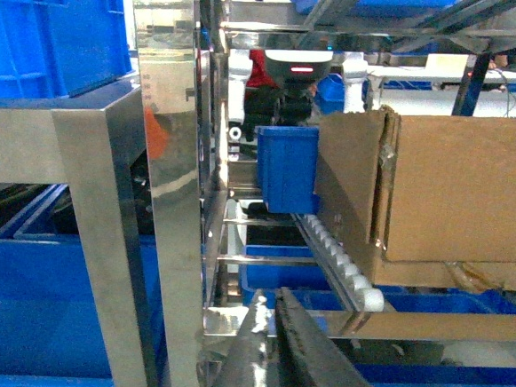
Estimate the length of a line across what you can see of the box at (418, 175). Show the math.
Physical size: about 19.3 cm
Edge pixels: (412, 285), (422, 116)
Size in pixels = sqrt((422 - 412)^2 + (285 - 116)^2) = 169 px
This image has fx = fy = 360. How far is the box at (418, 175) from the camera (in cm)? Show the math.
Distance = focal length * physical size / size in pixels = 360 * 19.3 / 169 = 41.1 cm
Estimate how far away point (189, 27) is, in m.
0.24
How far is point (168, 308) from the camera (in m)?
0.35
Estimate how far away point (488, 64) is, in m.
0.92
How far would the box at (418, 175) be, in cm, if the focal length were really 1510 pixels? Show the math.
Distance = focal length * physical size / size in pixels = 1510 * 19.3 / 169 = 172.4 cm
